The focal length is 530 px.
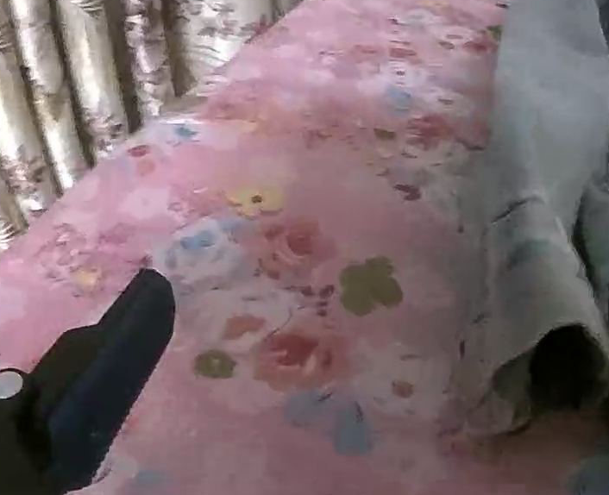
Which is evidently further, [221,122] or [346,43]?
[346,43]

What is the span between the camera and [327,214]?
25.1 cm

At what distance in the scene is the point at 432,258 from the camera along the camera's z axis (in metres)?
0.23

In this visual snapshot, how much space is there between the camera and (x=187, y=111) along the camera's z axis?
31.2 cm

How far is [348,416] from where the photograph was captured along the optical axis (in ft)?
0.59

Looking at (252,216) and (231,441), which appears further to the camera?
(252,216)

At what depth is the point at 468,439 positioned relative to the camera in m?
0.17

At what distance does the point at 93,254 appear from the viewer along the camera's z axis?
23.0cm

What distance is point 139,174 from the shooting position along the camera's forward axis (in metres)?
0.27

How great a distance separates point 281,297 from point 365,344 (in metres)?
0.04

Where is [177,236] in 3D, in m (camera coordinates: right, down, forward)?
(-0.058, -0.003, 0.240)

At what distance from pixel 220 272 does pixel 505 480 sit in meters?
0.14

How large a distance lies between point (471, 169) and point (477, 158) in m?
0.01

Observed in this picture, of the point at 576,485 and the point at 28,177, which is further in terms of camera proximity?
the point at 28,177

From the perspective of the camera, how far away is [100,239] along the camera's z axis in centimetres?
23.8

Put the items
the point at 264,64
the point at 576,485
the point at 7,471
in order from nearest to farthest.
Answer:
1. the point at 7,471
2. the point at 576,485
3. the point at 264,64

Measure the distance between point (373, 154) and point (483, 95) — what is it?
0.347ft

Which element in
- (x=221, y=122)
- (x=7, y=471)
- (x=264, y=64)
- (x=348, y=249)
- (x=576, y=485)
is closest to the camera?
(x=7, y=471)

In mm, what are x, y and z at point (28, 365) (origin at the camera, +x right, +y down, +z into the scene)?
(-110, 52, 189)

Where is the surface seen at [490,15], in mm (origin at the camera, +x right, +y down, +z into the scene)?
(165, -204, 422)

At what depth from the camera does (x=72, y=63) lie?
47.5cm

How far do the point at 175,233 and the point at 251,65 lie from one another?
6.52 inches

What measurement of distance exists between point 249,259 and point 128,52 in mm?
398
